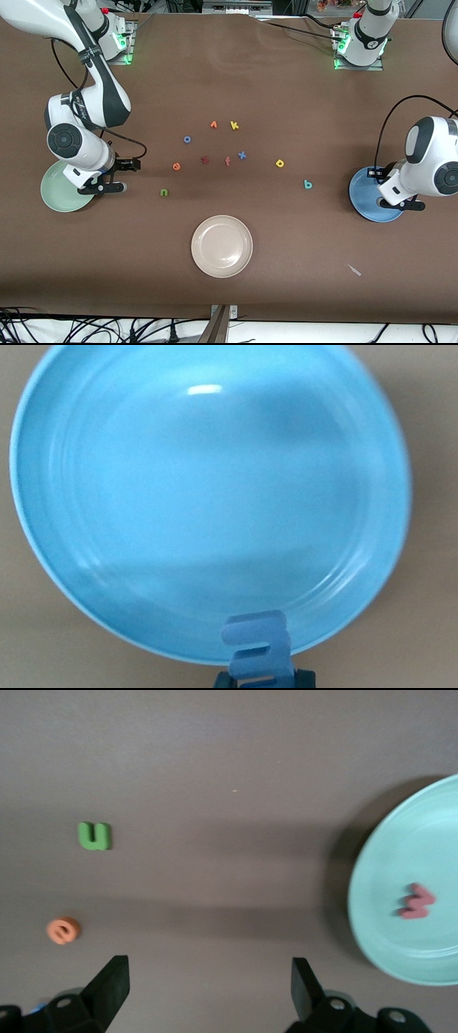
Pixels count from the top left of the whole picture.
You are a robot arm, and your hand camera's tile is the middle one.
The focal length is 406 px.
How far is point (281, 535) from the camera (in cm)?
22.7
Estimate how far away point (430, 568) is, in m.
0.24
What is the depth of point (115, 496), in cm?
21.6
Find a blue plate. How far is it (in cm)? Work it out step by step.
Position in the image: (140, 496)
Edge pixels: (15, 503), (404, 445)
Size in the image = √((404 − 15)² + (503 − 445)²) = 393 px
Real size ≈ 19.2 cm
Distance from the camera = focal length × real size ÷ size in the image = 406 × 19.2 ÷ 393 = 19.8 cm
